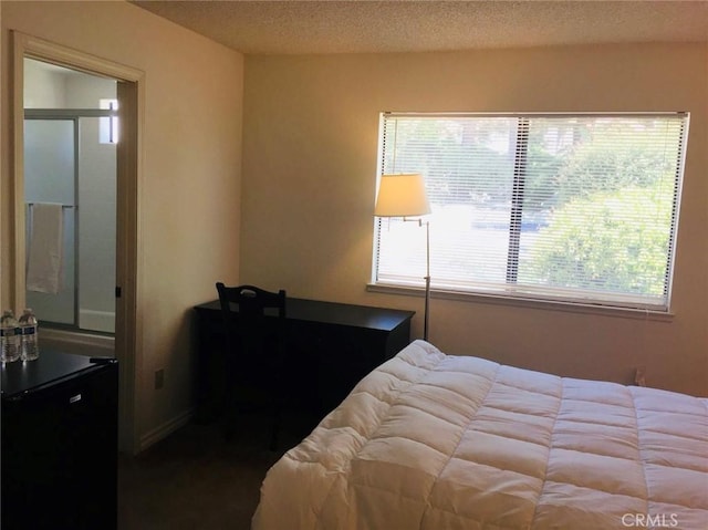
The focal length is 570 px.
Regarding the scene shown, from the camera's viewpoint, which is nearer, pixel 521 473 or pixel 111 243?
pixel 521 473

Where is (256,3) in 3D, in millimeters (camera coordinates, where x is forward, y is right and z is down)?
(2764, -477, -1271)

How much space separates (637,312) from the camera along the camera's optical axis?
3242mm

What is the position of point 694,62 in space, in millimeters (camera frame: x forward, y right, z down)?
(3061, 1834, -1091)

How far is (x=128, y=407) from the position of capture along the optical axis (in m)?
3.18

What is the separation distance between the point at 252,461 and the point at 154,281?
115 cm

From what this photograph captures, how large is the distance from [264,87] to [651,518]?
10.9 ft

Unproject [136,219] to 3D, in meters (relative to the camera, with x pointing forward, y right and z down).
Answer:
(3.04, -1.16, -0.24)

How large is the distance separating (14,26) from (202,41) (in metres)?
1.31

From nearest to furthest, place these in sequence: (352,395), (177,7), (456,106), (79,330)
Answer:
1. (352,395)
2. (177,7)
3. (456,106)
4. (79,330)

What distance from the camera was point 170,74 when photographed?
10.5 ft

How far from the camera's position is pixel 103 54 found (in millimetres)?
2729

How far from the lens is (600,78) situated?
3.21 metres

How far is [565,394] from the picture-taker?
2.31 meters

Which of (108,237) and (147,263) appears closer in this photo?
(147,263)

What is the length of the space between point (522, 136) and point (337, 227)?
51.0 inches

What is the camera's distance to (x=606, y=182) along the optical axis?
10.8 ft

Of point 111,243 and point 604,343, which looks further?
point 111,243

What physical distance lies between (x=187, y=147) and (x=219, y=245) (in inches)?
27.9

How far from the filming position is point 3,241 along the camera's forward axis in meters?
2.29

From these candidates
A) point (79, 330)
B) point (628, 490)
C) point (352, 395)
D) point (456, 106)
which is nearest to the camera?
point (628, 490)

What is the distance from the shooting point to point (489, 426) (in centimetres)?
194

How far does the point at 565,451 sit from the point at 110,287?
4.04 m
